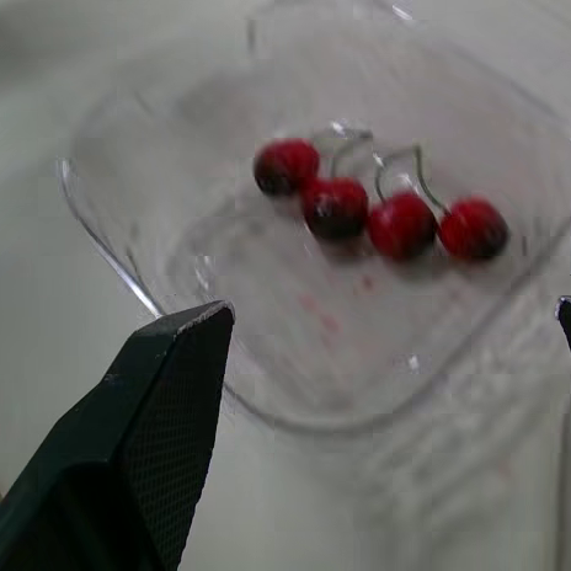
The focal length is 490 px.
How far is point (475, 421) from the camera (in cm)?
19.0
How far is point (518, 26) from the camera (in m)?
0.308
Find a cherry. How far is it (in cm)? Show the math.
Location: (286, 165)
Endpoints: (254, 167), (318, 167)
Size in pixels = 318 − 254 = 64 px
Physical size ≈ 2.9 cm
Depth = focal length × physical size ÷ size in pixels = 490 × 2.9 ÷ 64 = 22.2 cm
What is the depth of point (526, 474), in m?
0.184
